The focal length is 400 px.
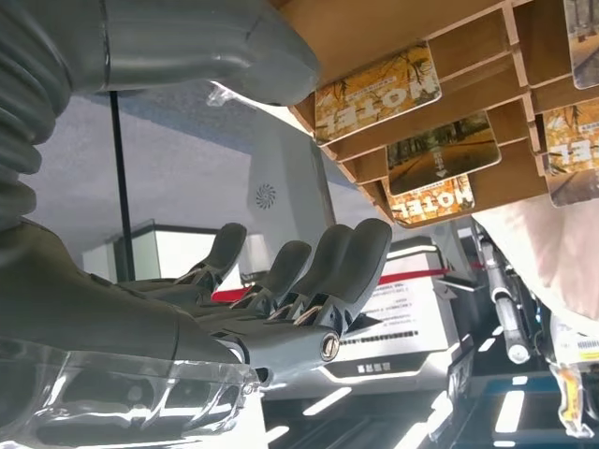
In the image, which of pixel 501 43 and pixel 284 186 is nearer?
pixel 501 43

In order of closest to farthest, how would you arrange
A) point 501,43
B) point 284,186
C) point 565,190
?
1. point 501,43
2. point 565,190
3. point 284,186

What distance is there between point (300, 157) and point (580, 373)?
1.480 m

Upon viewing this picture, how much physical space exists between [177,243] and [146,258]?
0.280 metres

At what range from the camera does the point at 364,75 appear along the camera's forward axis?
0.571 ft

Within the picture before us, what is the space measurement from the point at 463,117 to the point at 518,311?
191.1cm

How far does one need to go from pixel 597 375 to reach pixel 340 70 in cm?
205.8

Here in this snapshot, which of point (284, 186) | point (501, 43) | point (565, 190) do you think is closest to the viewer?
point (501, 43)

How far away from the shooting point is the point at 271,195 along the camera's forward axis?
1409 millimetres

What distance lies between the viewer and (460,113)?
0.643 ft

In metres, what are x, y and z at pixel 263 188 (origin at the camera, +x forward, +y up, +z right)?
(1.434, 0.127, -0.127)

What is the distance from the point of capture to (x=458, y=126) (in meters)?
0.197

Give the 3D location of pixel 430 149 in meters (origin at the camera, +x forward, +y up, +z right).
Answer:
(0.199, 0.037, 0.065)

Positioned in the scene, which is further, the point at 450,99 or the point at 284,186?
the point at 284,186

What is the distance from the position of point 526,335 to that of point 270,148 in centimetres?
143.2

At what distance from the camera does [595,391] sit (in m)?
1.660

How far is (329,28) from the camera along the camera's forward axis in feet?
0.565

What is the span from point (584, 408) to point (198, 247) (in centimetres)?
284.0

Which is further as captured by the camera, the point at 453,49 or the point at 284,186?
the point at 284,186

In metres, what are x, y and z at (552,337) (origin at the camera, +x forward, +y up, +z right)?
(1.687, -0.483, 1.084)

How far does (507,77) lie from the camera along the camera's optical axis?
0.615 ft

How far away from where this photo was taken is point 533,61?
7.20 inches

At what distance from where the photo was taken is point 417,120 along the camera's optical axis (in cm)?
20.6
